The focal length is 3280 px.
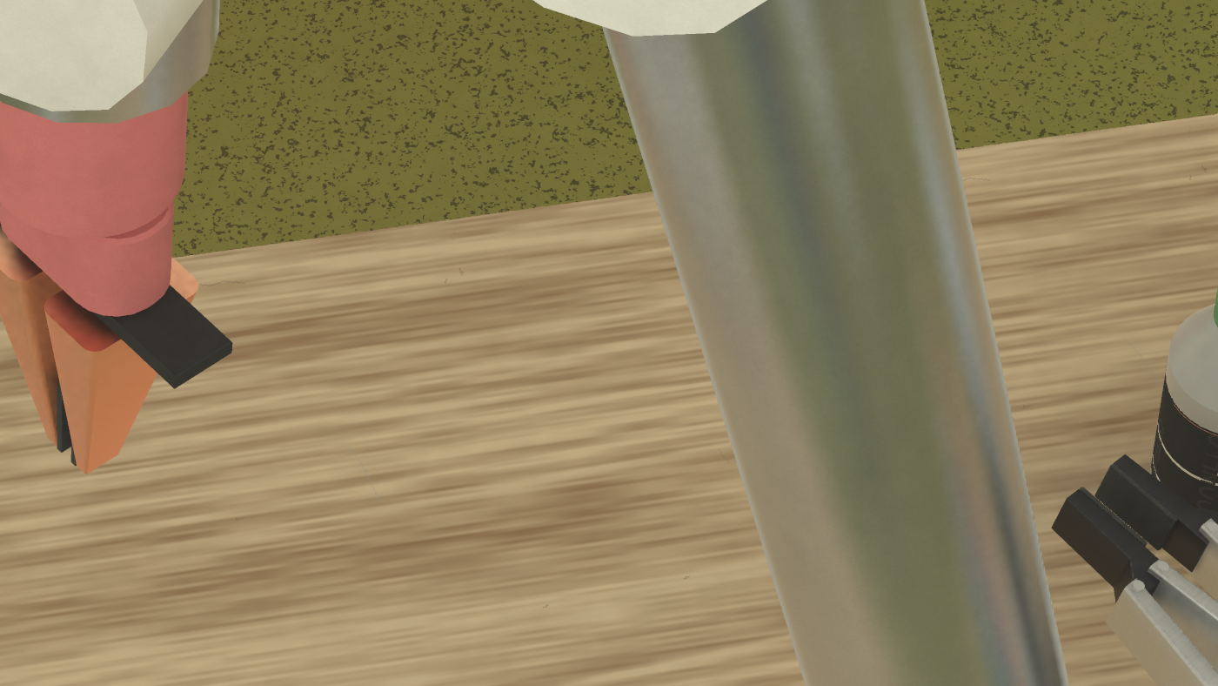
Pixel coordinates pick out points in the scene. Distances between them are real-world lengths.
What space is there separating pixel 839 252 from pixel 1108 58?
5.697 ft

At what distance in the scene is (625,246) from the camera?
1512mm

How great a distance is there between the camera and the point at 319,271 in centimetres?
151.0

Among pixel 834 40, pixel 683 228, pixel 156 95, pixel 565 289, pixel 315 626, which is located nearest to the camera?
pixel 834 40

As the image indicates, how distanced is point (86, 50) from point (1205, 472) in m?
0.632

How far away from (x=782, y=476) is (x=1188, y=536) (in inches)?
16.01

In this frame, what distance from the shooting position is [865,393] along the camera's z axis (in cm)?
82.9

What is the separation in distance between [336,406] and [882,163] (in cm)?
71.0

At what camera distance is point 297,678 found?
1374mm

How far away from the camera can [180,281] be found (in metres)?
1.030

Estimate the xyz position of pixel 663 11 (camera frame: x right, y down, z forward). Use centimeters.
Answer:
(1.2, -7.2, 71.5)

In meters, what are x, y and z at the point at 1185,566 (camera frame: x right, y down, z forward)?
(0.217, 0.084, 1.237)

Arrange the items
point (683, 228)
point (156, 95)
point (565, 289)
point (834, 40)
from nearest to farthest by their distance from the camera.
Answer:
point (834, 40), point (683, 228), point (156, 95), point (565, 289)

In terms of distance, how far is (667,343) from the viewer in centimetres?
147.6

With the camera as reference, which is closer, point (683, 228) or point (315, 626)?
point (683, 228)

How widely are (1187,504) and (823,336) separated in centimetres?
45.7

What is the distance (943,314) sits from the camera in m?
0.825

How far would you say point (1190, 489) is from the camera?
4.502 ft

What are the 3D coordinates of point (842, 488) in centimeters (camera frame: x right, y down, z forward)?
(6.1, 3.8, 85.5)

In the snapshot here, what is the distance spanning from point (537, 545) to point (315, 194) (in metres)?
1.058

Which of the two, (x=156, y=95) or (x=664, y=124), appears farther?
(x=156, y=95)

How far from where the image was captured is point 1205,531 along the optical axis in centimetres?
122.4

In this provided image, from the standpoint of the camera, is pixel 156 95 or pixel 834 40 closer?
pixel 834 40
